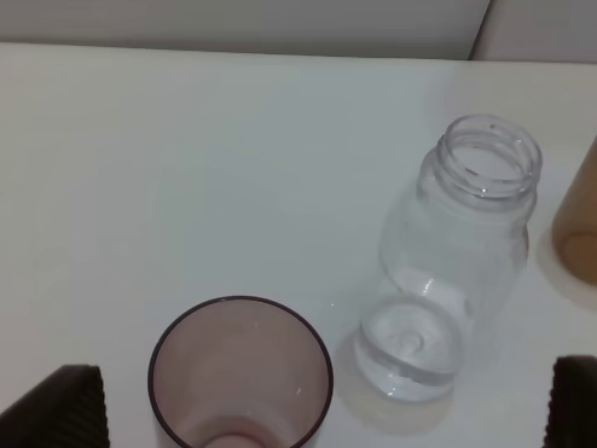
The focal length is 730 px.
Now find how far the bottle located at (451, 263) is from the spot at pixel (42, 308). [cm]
20.5 cm

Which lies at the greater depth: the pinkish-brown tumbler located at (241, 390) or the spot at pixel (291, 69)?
the spot at pixel (291, 69)

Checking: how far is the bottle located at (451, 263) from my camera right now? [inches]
12.2 in

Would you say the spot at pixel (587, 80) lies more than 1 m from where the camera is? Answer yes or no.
no

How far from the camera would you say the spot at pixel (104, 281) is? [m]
0.390 m

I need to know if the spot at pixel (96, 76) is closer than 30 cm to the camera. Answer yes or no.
no

